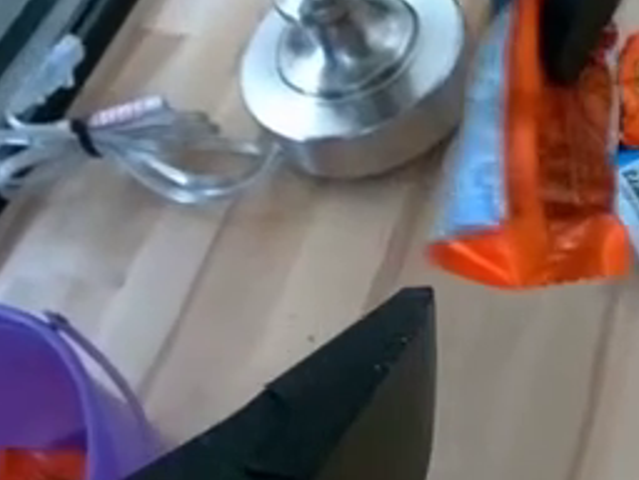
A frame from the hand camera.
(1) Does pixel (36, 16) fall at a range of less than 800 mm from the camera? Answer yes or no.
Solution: No
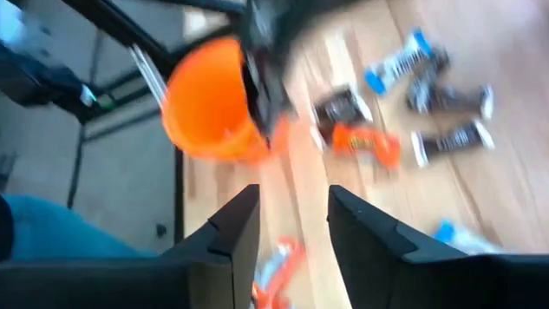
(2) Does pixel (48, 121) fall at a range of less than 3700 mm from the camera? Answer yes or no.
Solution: Yes
